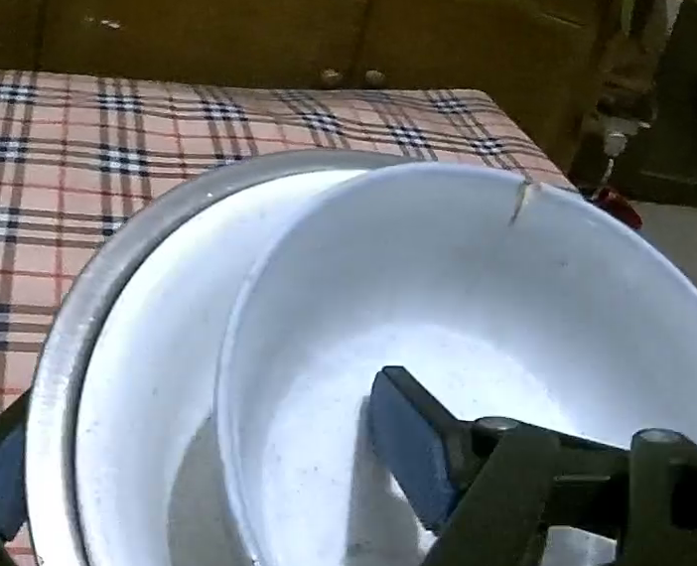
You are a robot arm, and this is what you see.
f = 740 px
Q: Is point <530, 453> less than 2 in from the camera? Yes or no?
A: No
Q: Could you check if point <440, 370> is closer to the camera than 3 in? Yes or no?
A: No
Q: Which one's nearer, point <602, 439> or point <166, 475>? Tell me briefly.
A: The nearer one is point <166, 475>.
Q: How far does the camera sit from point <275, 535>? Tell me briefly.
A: Roughly 5.2 in.
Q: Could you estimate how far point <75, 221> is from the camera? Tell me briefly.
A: Roughly 19.8 in from the viewpoint.
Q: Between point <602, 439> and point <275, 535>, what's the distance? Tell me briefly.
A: That's roughly 3.5 in.
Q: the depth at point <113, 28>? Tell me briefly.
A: Estimated at 30.8 in.
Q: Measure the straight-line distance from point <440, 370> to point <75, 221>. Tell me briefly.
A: approx 15.8 in
